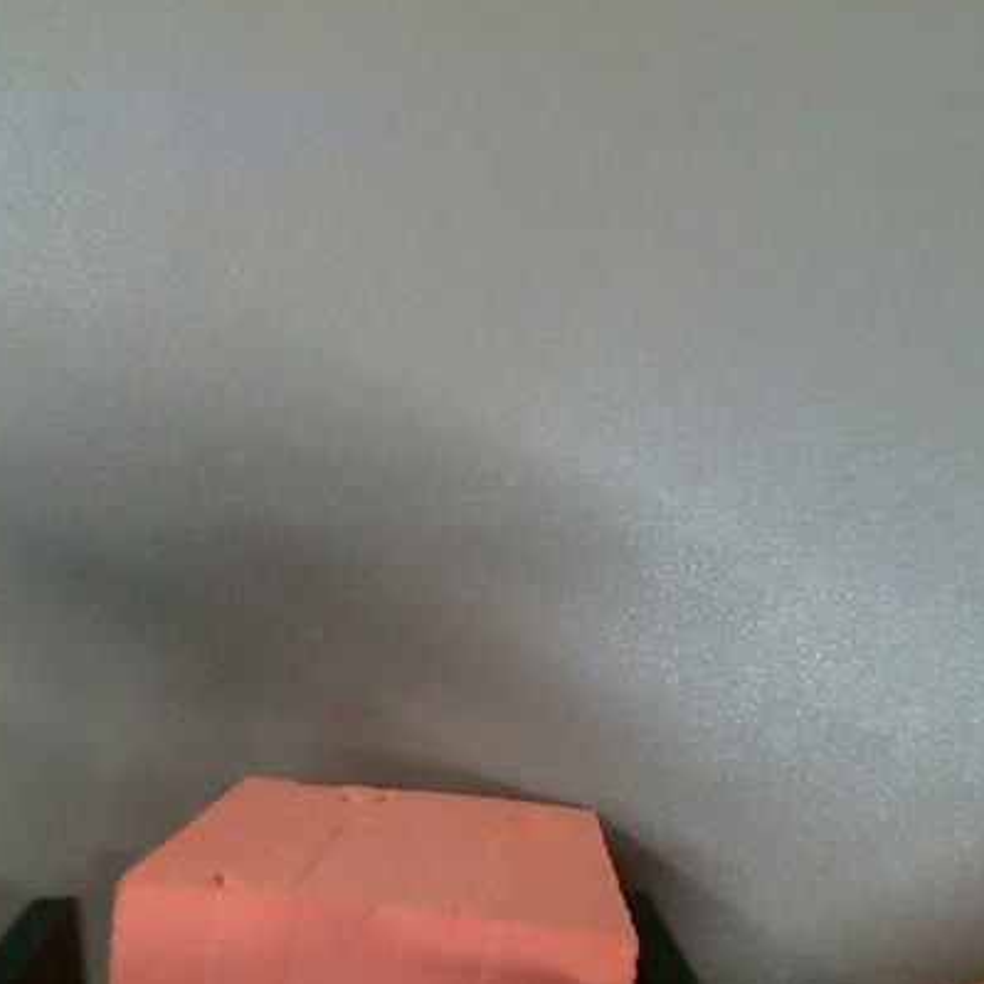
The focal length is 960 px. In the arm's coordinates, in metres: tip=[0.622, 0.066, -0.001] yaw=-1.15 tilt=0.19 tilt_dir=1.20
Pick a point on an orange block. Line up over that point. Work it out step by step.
Orange block: pixel (361, 972)
Where the gripper would land: (345, 916)
Offset right in the picture ≈ 0.012 m
Offset up in the picture ≈ 0.012 m, ignoring height (the point only appears below the landing spot because of the viewpoint)
Picture right, in the arm's axes = (cos(yaw), sin(yaw)) = (cos(-1.15), sin(-1.15)) = (0.408, -0.913)
Picture up, in the arm's axes = (-sin(yaw), cos(yaw)) = (0.913, 0.408)
Move = offset right × picture right + offset up × picture up = 0.012 × (0.408, -0.913) + 0.012 × (0.913, 0.408) = (0.016, -0.006) m
Target = tip + move = (0.622, 0.066) + (0.016, -0.006) = (0.638, 0.060) m
Length of the move = √(0.016² + (-0.006)²) = 0.017 m
Already lined up (within 0.02 m)? 0.017 < 0.02, so yes
